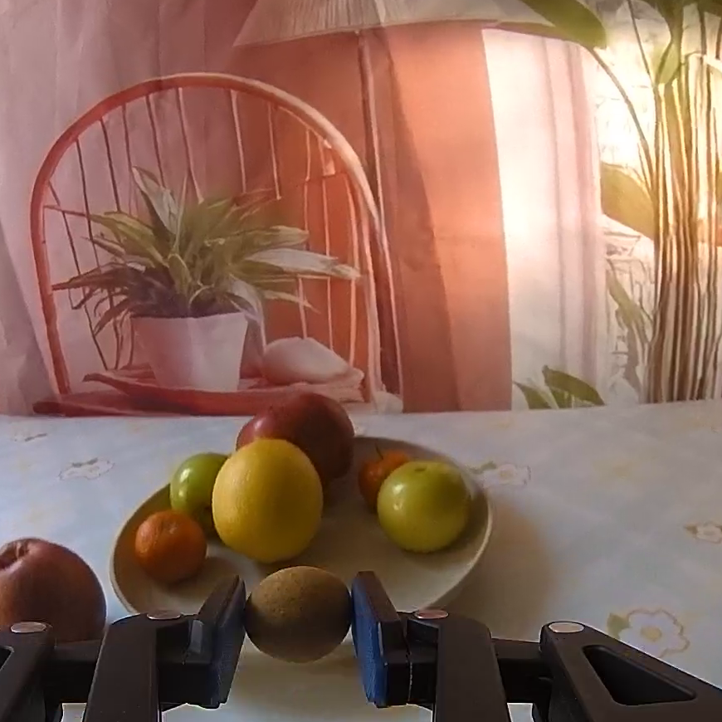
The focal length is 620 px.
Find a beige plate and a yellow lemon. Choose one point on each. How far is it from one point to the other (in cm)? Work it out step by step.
Beige plate: pixel (351, 541), depth: about 32.7 cm
Yellow lemon: pixel (268, 489), depth: about 29.5 cm
Offset across the image: about 5.2 cm
Depth offset = 32.7 - 29.5 = 3.2 cm
Straight-line distance = sqrt(offset across the image^2 + depth offset^2) = sqrt(5.2^2 + 3.2^2) = 6.1 cm
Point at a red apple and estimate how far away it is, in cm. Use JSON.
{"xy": [28, 578], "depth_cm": 24.9}
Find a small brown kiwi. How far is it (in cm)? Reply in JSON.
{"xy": [300, 612], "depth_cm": 12.6}
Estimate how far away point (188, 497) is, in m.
0.339
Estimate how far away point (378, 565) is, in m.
0.306
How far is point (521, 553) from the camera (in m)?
0.300
